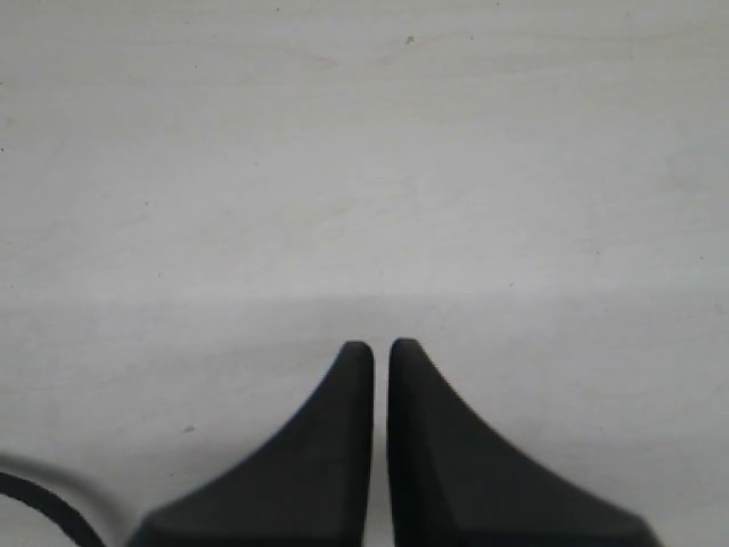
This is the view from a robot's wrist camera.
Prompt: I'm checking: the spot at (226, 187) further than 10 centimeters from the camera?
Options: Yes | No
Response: Yes

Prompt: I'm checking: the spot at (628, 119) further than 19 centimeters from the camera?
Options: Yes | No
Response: Yes

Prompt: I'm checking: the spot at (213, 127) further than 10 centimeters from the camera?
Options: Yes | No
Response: Yes

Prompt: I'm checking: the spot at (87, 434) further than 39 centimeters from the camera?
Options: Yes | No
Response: No

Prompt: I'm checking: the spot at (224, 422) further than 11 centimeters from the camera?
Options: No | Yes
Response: Yes

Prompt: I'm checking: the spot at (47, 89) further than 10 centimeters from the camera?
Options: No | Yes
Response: Yes

